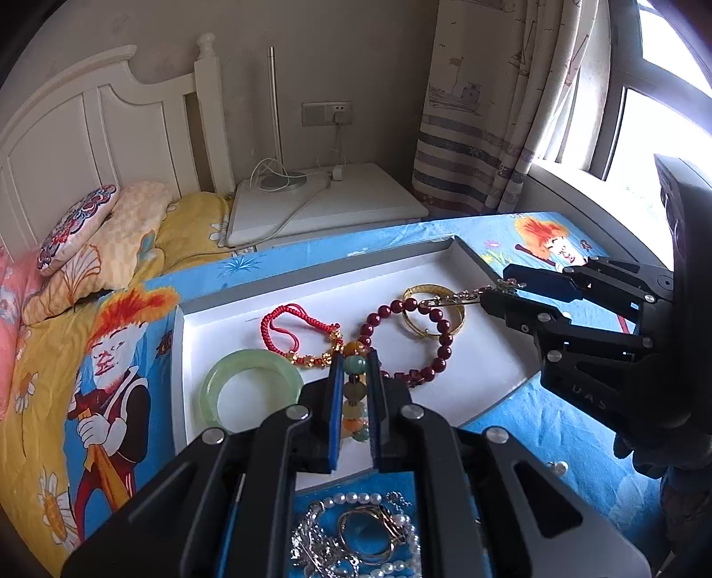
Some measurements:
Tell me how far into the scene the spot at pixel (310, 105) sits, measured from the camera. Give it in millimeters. roughly 754 mm
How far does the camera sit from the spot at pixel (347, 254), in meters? roughly 0.306 m
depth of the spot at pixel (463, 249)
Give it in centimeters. roughly 27.4 cm
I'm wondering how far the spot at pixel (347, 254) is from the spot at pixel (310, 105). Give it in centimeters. roughly 74.7 cm
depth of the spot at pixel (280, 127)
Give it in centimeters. roughly 77.7 cm
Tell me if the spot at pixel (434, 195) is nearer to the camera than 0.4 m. no
